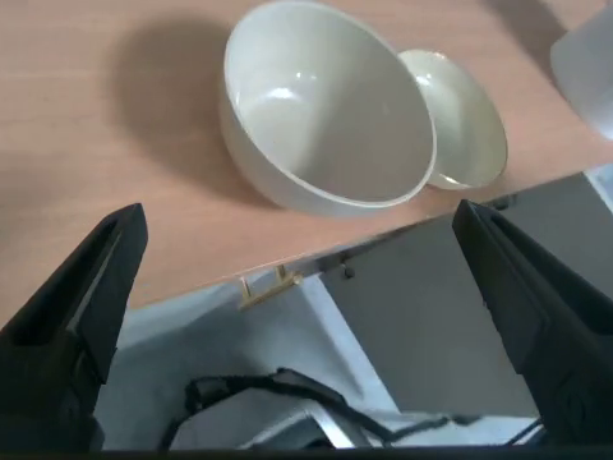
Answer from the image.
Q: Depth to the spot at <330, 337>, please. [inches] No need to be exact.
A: 44 inches
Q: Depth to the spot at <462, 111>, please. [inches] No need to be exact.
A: 16 inches
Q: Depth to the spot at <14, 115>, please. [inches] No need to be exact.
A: 8 inches
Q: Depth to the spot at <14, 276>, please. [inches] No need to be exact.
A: 8 inches
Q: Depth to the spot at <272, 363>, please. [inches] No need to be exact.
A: 40 inches
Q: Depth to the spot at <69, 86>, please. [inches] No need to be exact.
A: 9 inches
